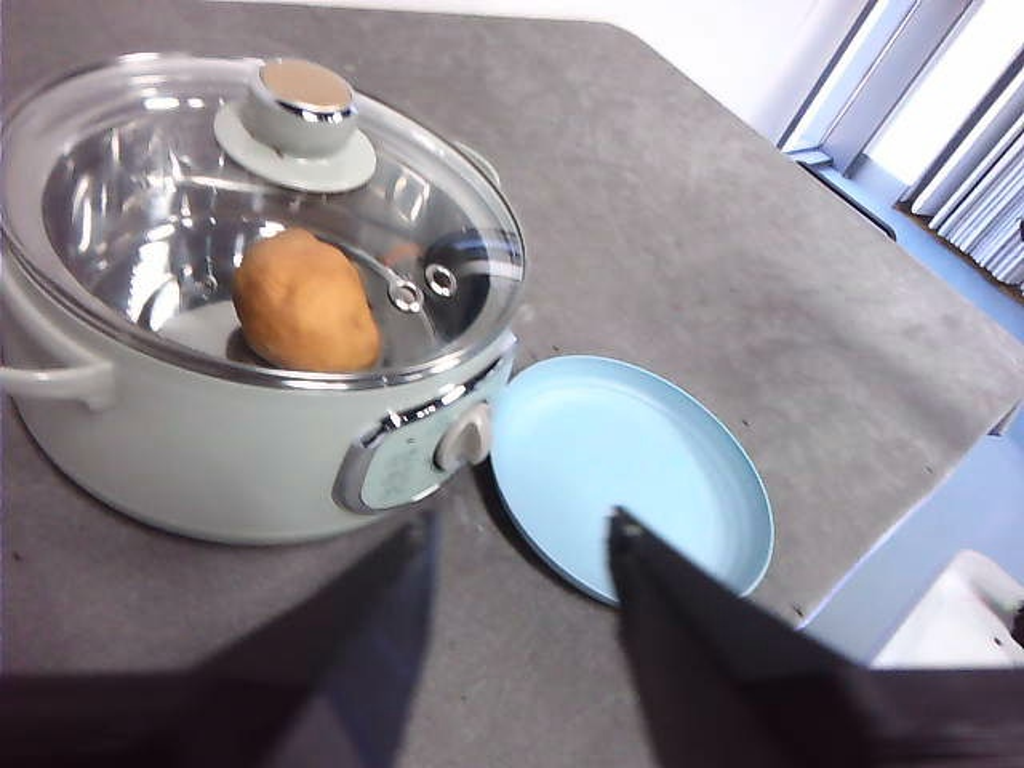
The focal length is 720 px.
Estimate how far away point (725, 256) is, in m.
0.756
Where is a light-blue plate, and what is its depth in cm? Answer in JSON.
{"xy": [596, 436], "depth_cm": 50.3}
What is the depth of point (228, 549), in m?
0.367
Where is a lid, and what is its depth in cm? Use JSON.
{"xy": [133, 216], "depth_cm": 36.5}
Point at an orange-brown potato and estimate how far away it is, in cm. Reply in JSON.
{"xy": [300, 296], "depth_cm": 35.2}
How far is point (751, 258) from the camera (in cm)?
77.2
